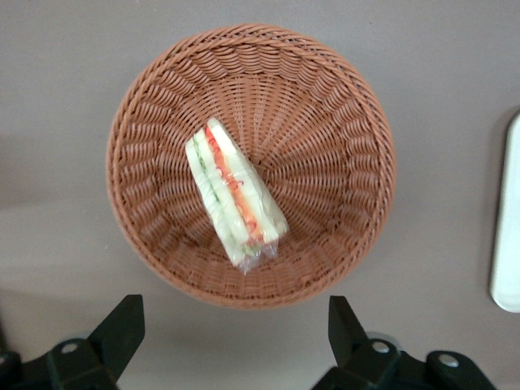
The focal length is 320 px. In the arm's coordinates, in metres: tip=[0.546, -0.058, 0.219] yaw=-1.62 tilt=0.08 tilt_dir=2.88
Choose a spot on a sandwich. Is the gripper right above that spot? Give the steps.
Sandwich: at (236, 195)
Where the gripper would land: (248, 233)
Error right in the picture: about -0.012 m
Error up in the picture: about 0.026 m
Picture right, in the arm's axes = (cos(yaw), sin(yaw)) = (cos(-1.62), sin(-1.62)) = (-0.049, -0.999)
Picture up, in the arm's axes = (-sin(yaw), cos(yaw)) = (0.999, -0.049)
Move = error right * picture right + error up * picture up = -0.012 * (-0.049, -0.999) + 0.026 * (0.999, -0.049) = (0.027, 0.011) m
Target = tip + move = (0.546, -0.058) + (0.027, 0.011) = (0.573, -0.047) m
Distance to move = sqrt(0.027^2 + 0.011^2) = 0.029 m
Lined up (within 0.02 m)? 0.029 >= 0.02, so no
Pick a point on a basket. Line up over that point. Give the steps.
Basket: at (341, 162)
Where the gripper would land: (248, 233)
Error right in the picture: about 0.099 m
Error up in the picture: about 0.043 m
Picture right, in the arm's axes = (cos(yaw), sin(yaw)) = (cos(-1.62), sin(-1.62)) = (-0.049, -0.999)
Picture up, in the arm's axes = (-sin(yaw), cos(yaw)) = (0.999, -0.049)
Move = error right * picture right + error up * picture up = 0.099 * (-0.049, -0.999) + 0.043 * (0.999, -0.049) = (0.038, -0.101) m
Target = tip + move = (0.546, -0.058) + (0.038, -0.101) = (0.584, -0.159) m
Distance to move = sqrt(0.038^2 + (-0.101)^2) = 0.108 m
Lined up before the move (within 0.02 m)? 0.108 >= 0.02, so no
